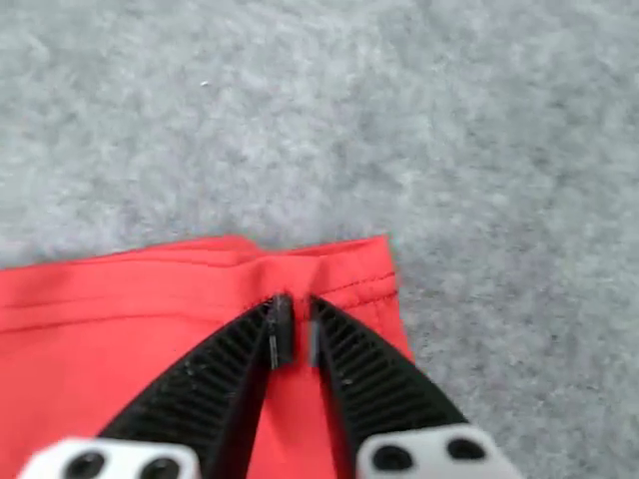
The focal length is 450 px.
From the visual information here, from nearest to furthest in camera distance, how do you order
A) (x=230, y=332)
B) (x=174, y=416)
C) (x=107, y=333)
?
(x=174, y=416)
(x=230, y=332)
(x=107, y=333)

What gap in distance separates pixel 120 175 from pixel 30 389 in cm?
6.9

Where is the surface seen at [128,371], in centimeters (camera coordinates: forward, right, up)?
(13.3, -5.2, -4.0)

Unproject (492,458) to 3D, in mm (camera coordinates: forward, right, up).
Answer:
(73, 30, -36)

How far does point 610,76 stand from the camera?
0.503 feet

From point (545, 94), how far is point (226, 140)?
10.8cm

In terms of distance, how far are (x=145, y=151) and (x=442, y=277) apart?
4.17 inches

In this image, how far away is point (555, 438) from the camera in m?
0.148

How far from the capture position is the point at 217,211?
0.148 metres

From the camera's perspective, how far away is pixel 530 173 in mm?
152

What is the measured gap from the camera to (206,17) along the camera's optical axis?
5.93 inches

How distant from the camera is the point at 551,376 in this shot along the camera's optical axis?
0.489 ft

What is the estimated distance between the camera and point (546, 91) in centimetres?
15.3

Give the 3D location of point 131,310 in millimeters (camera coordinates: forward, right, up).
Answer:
(135, -52, -23)

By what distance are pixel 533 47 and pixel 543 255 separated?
7.0cm

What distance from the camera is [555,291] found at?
0.150 meters

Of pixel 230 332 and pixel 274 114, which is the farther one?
pixel 274 114

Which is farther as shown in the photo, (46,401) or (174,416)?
(46,401)

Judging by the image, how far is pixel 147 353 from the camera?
13.4 centimetres

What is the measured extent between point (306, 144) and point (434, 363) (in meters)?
0.083

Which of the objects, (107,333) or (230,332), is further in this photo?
(107,333)

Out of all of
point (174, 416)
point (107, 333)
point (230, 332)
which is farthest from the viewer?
point (107, 333)

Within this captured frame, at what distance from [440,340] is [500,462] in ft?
0.254
